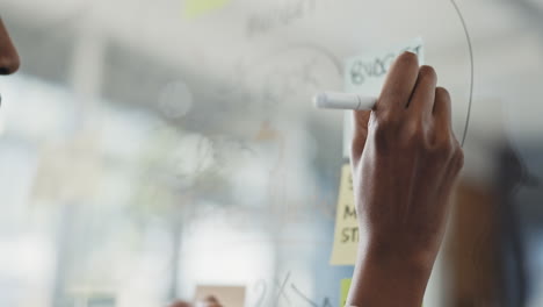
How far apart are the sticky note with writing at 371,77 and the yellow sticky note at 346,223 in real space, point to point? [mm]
I'd say 117 millimeters.
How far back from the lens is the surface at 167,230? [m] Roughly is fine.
I'd estimate 0.89 meters.
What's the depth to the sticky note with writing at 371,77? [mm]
738 millimeters.
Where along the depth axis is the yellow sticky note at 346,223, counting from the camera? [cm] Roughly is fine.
About 74 centimeters.
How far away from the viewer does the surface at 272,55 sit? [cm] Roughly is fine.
That's 83 centimeters.
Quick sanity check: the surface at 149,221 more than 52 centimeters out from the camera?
yep
